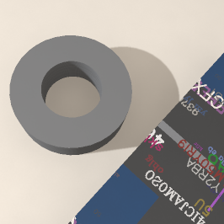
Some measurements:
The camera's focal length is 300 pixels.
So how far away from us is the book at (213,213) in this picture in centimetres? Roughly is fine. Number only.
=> 14
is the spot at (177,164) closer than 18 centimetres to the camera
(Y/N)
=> Y
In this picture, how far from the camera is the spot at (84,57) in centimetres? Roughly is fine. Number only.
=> 16
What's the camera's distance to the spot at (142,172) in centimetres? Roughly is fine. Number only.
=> 14
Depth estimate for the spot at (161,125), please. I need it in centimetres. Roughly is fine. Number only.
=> 15
